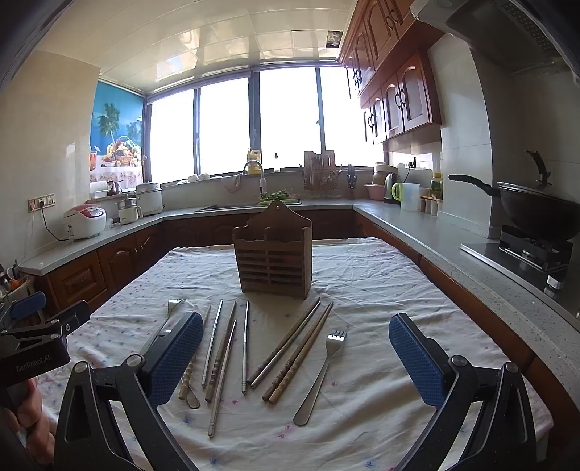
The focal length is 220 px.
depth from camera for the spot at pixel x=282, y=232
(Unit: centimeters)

About 46.4 cm.

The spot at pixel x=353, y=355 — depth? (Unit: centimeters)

Around 27.2 cm.

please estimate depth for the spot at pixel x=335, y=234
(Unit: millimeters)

About 1516 mm from the camera.

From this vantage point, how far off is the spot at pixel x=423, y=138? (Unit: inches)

Approximately 44.1 in.

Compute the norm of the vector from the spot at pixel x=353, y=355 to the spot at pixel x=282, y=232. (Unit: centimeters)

28.2 cm

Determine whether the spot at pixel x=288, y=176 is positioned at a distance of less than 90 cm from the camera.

No.

